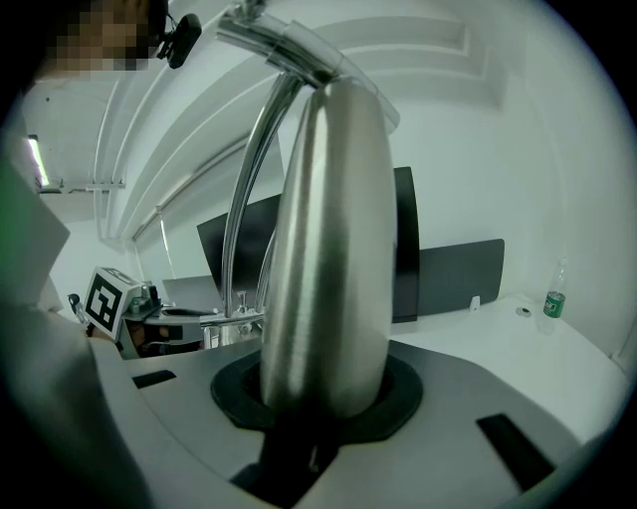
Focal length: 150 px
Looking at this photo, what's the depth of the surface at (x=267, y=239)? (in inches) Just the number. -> 14.1
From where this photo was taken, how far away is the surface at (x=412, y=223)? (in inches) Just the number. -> 10.8
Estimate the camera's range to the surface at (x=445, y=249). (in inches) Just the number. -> 15.1
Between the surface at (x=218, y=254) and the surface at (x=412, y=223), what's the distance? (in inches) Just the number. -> 20.5
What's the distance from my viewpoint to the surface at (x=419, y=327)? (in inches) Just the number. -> 16.0
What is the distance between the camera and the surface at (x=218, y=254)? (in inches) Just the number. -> 16.1
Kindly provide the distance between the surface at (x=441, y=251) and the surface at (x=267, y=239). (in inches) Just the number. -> 19.9
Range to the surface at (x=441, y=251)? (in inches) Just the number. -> 15.3
